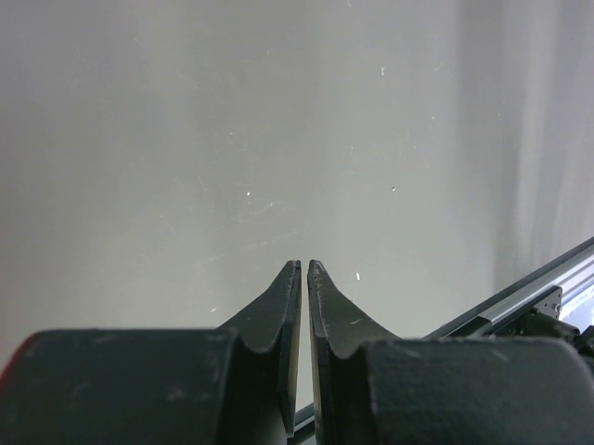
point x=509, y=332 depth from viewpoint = 0.524 m.
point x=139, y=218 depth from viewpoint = 0.233 m.
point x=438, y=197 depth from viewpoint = 0.381 m.
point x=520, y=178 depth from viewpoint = 0.455 m.
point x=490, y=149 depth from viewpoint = 0.408 m.
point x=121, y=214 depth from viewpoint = 0.227 m.
